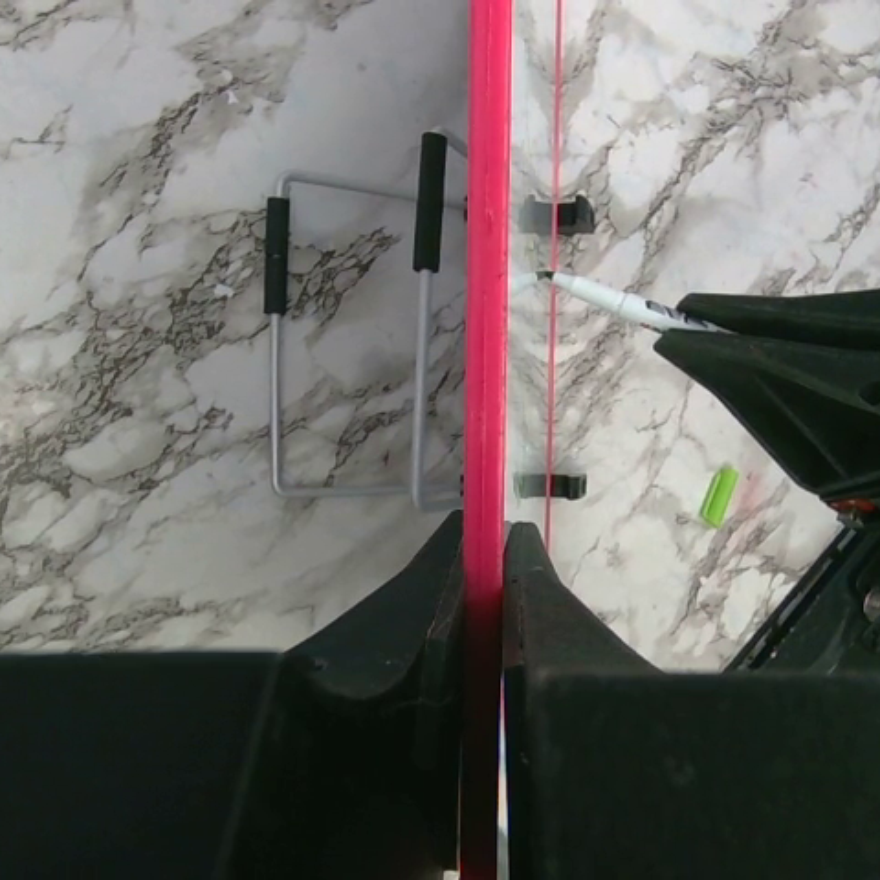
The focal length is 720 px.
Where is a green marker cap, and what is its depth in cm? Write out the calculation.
Pixel: (719, 495)
Edges: (708, 524), (729, 465)
Span in pixels = √((729 − 708)² + (524 − 465)²) = 63 px
Physical span ≈ 4.4 cm
Distance from the camera = focal length × physical span / span in pixels = 720 × 4.4 / 63 = 50.3 cm
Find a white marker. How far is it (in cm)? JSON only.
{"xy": [613, 303], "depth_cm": 26.5}
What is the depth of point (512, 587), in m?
0.102
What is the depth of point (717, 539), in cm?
51.0
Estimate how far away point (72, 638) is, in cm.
31.1
